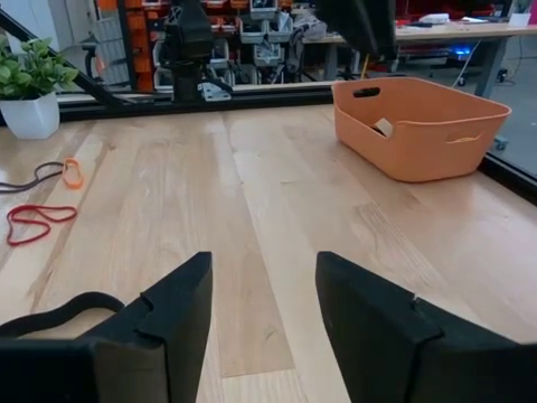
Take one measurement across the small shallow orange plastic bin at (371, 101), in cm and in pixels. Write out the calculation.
True span ≈ 20.1 cm
Edge pixels: (334, 107), (485, 151)
Span in the image = sqrt((485 - 334)^2 + (151 - 107)^2) = 157 px
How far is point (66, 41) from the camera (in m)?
5.064
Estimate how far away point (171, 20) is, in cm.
62.6
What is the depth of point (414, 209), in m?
0.380
